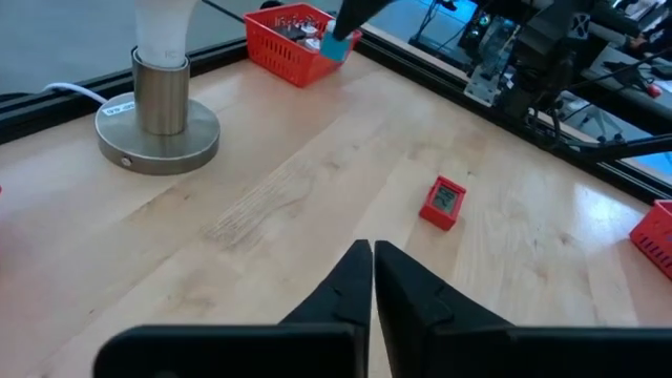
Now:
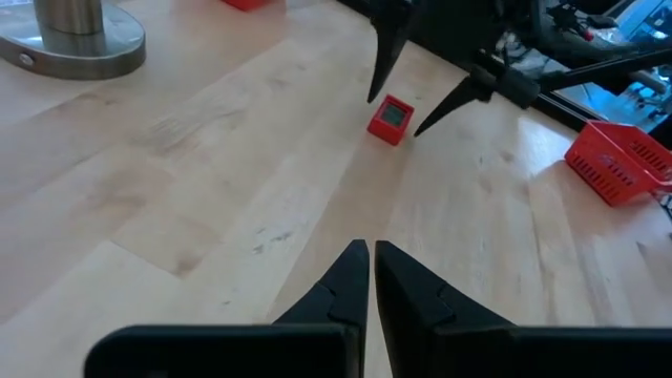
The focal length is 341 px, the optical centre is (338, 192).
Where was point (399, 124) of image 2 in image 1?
[451, 208]
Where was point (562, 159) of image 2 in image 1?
[626, 237]
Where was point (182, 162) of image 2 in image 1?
[247, 258]
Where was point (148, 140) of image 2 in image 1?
[219, 235]
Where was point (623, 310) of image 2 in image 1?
out of view
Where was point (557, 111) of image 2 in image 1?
[619, 180]
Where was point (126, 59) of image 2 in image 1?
[203, 154]
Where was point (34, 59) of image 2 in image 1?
[131, 161]
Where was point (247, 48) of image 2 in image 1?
[306, 129]
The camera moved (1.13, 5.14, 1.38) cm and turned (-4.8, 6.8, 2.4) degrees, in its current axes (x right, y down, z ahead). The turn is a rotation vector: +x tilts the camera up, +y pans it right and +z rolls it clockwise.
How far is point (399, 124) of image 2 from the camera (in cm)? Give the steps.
Match in image 1: (451, 208)
Lens distortion: small
With the camera's turn undone = (451, 208) rotated by (4.8, -6.8, -2.4) degrees = (408, 176)
Disparity in y = 176 - 124 = 52 px
Pixels from centre = 176 - 192 = -16 px
Depth = (focal length × move down - pixels from centre × move ahead) / disparity = (341 × 5.14 - (-16) × 1.38) / 52 = (1752.74 - (-22.08)) / 52 = 1774.82 / 52 = 34.1 cm
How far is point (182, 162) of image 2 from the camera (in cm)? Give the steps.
Match in image 1: (247, 258)
Lens distortion: small
With the camera's turn undone = (247, 258) rotated by (4.8, -6.8, -2.4) degrees = (206, 235)
Disparity in y = 235 - 162 = 73 px
Pixels from centre = 235 - 192 = 43 px
Depth = (focal length × move down - pixels from centre × move ahead) / disparity = (341 × 5.14 - 43 × 1.38) / 73 = (1752.74 - 59.34) / 73 = 1693.4 / 73 = 23.2 cm
